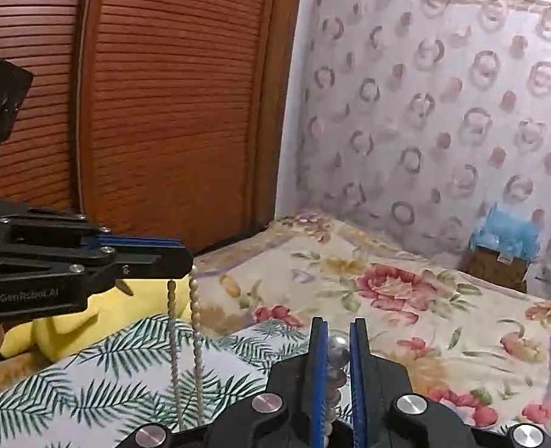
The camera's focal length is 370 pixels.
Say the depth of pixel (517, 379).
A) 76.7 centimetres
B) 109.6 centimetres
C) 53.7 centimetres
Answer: A)
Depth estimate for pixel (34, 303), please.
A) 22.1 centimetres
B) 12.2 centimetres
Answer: B)
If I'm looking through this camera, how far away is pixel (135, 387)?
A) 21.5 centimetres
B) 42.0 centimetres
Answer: B)
